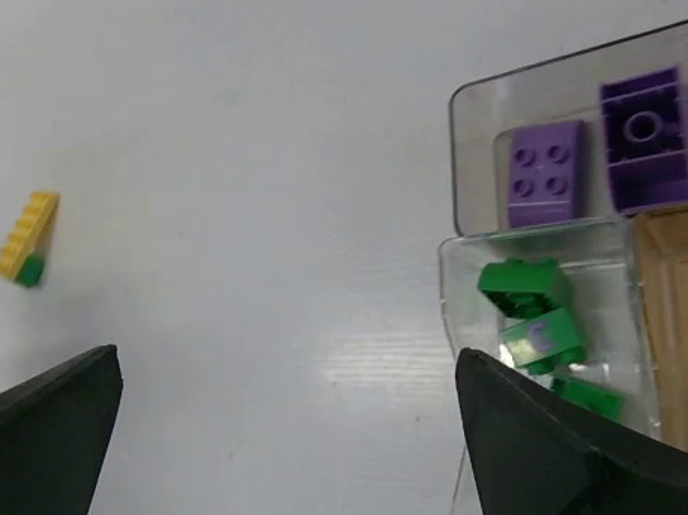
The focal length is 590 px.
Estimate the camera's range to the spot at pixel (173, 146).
Approx. 493 millimeters.
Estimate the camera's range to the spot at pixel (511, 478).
Approx. 109 millimeters.
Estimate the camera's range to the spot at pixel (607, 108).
Approx. 270 millimeters.
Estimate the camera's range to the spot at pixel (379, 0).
Approx. 403 millimeters.
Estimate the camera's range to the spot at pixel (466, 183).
Approx. 293 millimeters.
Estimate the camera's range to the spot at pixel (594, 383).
Approx. 287 millimeters.
